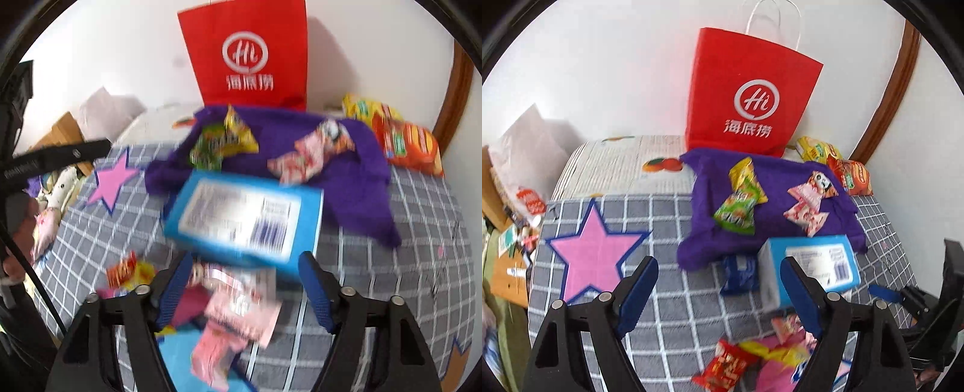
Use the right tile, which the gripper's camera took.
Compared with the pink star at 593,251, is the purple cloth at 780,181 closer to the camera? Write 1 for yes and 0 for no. 0
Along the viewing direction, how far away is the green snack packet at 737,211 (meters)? Depth: 0.27 meters.
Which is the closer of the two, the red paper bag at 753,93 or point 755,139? Going with the red paper bag at 753,93.
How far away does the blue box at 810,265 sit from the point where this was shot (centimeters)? That's 21 centimeters.
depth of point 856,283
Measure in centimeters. Roughly 21 centimeters.
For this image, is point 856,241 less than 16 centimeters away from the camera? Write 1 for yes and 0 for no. 0
